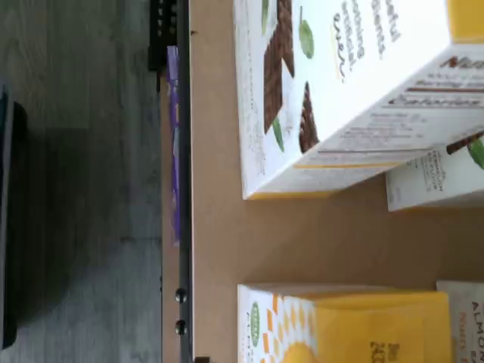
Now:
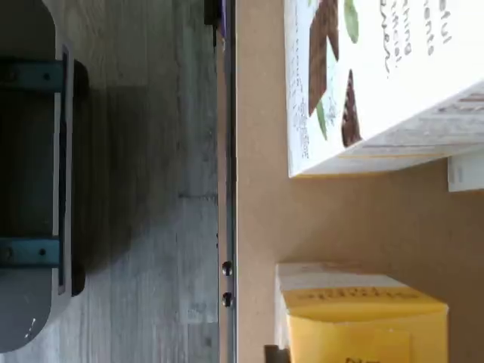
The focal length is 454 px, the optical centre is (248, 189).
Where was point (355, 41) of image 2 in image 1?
[310, 57]
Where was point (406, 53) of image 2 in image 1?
[359, 56]
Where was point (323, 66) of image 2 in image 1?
[278, 85]
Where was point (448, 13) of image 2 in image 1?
[396, 15]
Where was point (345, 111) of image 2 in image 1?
[302, 120]
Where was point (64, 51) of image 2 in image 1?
[5, 92]
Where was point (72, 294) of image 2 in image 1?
[3, 347]
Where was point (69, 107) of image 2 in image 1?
[7, 147]
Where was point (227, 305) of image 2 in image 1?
[180, 333]
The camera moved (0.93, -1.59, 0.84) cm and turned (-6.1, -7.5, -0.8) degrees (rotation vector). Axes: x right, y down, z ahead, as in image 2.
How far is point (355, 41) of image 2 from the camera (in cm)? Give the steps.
Match in image 1: (310, 57)
Lens distortion: small
Corrected for the turn = (310, 57) rotated by (6.1, 7.5, 0.8) degrees = (378, -1)
Parallax in y = -1 - 41 = -42 px
Pixels from centre = -1 - 189 = -190 px
Depth = (focal length × move down - pixels from centre × move ahead) / parallax = (454 × (-1.59) - (-190) × 0.84) / (-42) = (-721.86 - (-159.6)) / (-42) = -562.26 / (-42) = 13.4 cm
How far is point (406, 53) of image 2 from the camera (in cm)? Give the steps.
Match in image 1: (359, 56)
Lens distortion: small
Corrected for the turn = (359, 56) rotated by (6.1, 7.5, 0.8) degrees = (433, -3)
Parallax in y = -3 - 53 = -56 px
Pixels from centre = -3 - 189 = -192 px
Depth = (focal length × move down - pixels from centre × move ahead) / parallax = (454 × (-1.59) - (-192) × 0.84) / (-56) = (-721.86 - (-161.28)) / (-56) = -560.58 / (-56) = 10.0 cm
